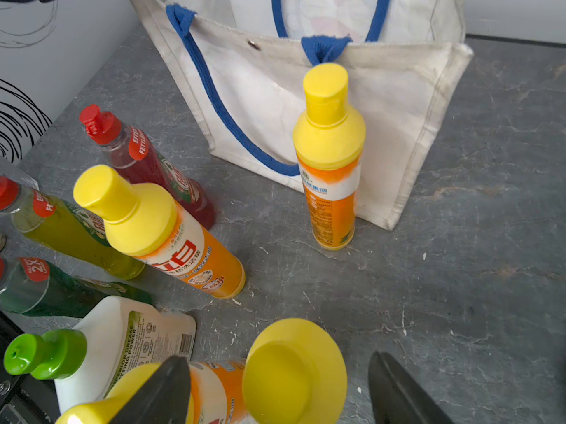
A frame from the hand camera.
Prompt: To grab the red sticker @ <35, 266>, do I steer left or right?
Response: left

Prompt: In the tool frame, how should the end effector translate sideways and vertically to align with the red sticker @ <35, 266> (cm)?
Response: left: 22.6 cm, then down: 6.9 cm

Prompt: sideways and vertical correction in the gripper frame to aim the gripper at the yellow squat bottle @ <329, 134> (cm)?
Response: right: 3.3 cm, then up: 4.7 cm

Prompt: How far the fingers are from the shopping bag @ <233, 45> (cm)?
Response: 25.0 cm

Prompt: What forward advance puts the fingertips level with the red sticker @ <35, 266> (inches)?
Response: 5.6 in

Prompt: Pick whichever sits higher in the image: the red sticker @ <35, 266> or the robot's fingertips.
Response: the red sticker @ <35, 266>

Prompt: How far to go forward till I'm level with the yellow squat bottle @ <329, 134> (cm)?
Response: 12.6 cm

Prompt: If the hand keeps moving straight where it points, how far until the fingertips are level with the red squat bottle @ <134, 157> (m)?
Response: 0.215 m

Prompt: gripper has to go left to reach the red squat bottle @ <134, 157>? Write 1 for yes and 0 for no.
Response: 1

